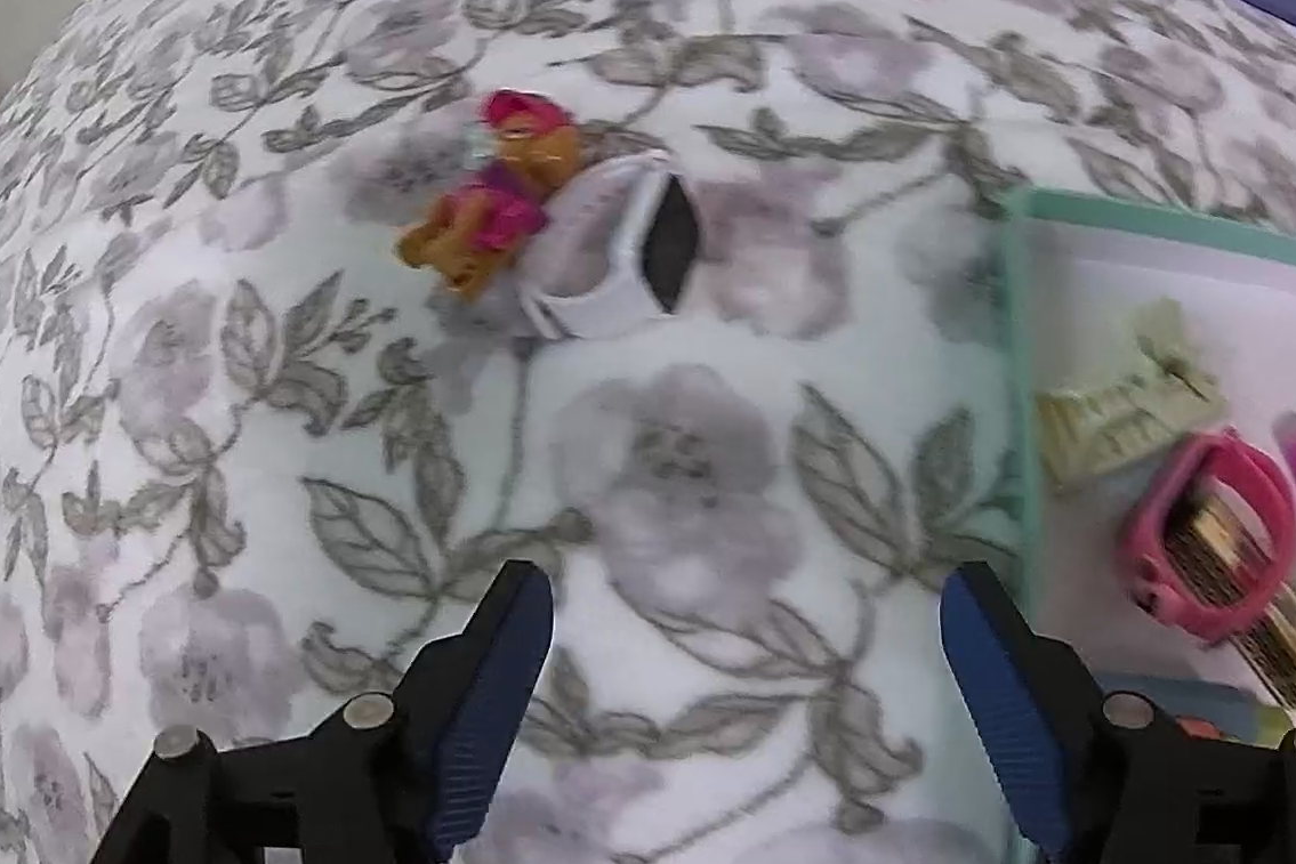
Question: In a left-right mirrored copy of the photo, which side of the pink watch is the white smartwatch on, right or left? Answer in JSON.
Answer: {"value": "right"}

Question: Would you be wrong to say the pink watch is in neither the centre nor the left of the picture? Answer in JSON.
Answer: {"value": "no"}

Question: Trimming one side off the image so that the part of the floral cloth seen at (176, 454) is cut out, which side goes, the left or right? Answer in JSON.
Answer: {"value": "left"}

Question: If the items were listed from top to bottom as they appear in the image, would the white smartwatch come after the pink watch? Answer in JSON.
Answer: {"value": "no"}

